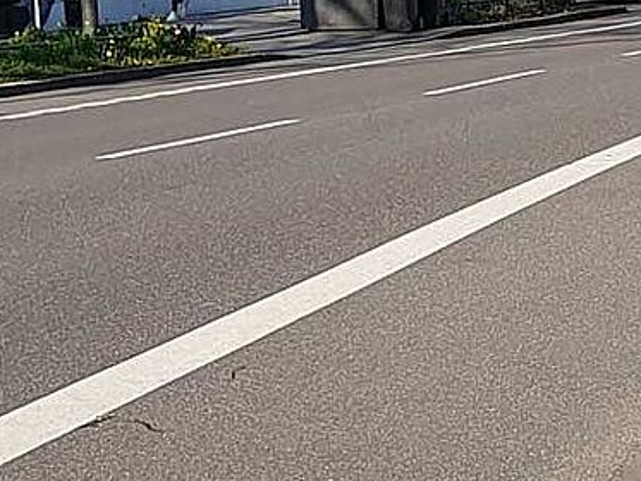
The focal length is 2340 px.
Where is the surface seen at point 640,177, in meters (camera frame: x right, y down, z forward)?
(1.71, -0.34, 12.80)

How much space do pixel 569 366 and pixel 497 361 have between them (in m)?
0.24

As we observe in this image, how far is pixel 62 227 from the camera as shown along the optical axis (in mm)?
11389

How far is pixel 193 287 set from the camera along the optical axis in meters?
9.49

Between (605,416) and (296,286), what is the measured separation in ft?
8.39

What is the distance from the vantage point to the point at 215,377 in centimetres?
773

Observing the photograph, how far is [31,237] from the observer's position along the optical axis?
435 inches

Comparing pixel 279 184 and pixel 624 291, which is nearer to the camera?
pixel 624 291

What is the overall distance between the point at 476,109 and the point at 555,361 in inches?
367

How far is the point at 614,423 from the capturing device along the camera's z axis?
7.07m

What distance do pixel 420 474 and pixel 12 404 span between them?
1.50 metres

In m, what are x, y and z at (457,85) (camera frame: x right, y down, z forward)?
(1.16, -1.32, 19.94)

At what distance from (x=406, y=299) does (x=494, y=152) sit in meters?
5.14

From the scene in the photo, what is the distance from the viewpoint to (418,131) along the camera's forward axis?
15663mm

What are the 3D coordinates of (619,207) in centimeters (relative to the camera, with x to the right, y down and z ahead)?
(146, -17, 1167)

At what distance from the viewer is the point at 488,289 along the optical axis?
939 cm

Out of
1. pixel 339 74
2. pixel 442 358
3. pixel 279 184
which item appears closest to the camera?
pixel 442 358

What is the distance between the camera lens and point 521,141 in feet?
48.4

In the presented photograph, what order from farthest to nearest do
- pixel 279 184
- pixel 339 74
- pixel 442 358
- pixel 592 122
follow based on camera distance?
pixel 339 74 → pixel 592 122 → pixel 279 184 → pixel 442 358

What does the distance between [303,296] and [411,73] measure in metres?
13.1

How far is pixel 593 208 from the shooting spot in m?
11.6

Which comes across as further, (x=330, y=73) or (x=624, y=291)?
(x=330, y=73)

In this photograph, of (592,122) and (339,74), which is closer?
(592,122)
